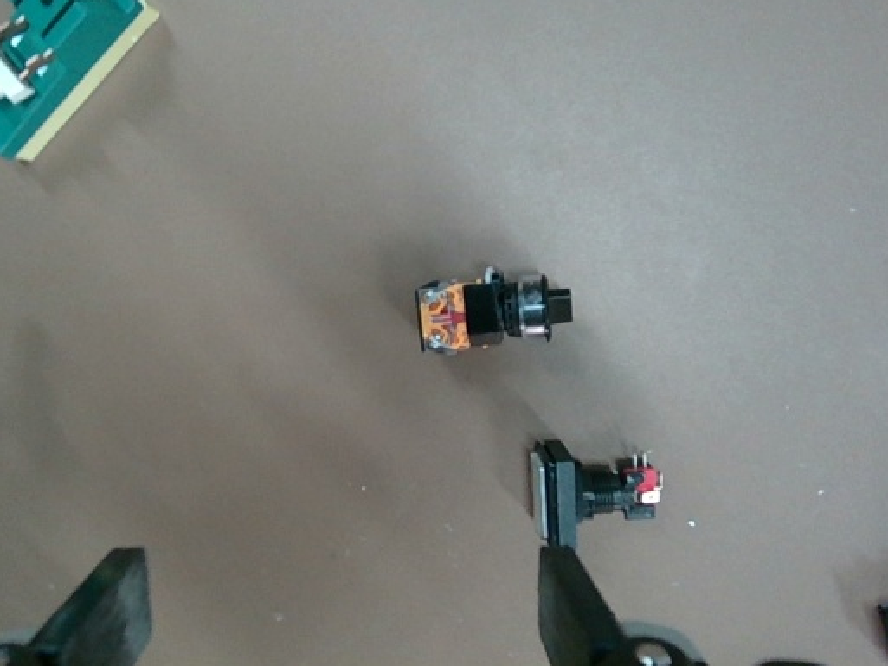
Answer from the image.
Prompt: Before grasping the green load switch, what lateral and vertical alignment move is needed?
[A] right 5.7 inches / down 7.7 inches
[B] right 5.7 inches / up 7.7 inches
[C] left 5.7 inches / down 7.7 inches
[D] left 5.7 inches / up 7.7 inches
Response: D

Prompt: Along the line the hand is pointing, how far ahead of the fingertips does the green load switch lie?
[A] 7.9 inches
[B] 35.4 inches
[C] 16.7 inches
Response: A

